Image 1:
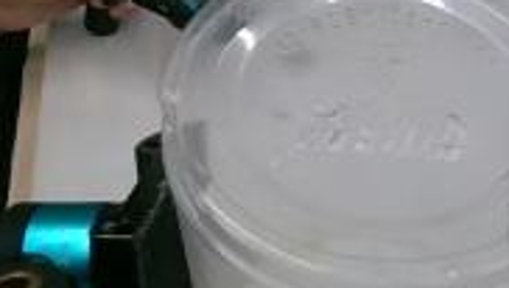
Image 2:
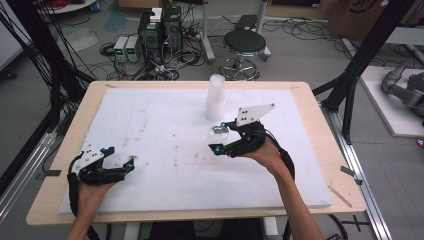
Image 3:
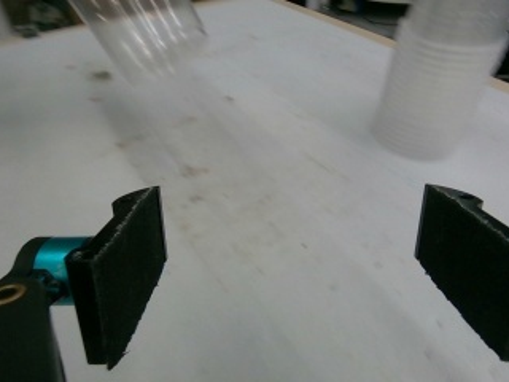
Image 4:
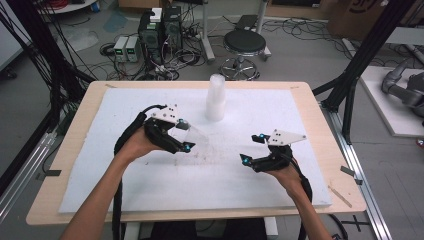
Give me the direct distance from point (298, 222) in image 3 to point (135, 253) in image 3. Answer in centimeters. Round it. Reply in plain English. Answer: Best guess: 16 cm.
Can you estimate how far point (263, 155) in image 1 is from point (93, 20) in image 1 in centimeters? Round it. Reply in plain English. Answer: Somewhere around 38 cm.
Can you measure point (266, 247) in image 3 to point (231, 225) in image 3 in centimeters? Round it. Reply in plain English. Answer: Roughly 3 cm.
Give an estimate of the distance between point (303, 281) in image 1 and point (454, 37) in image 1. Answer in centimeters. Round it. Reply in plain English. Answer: About 4 cm, straight-line.
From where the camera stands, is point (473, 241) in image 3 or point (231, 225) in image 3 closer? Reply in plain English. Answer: The nearer one is point (473, 241) in image 3.
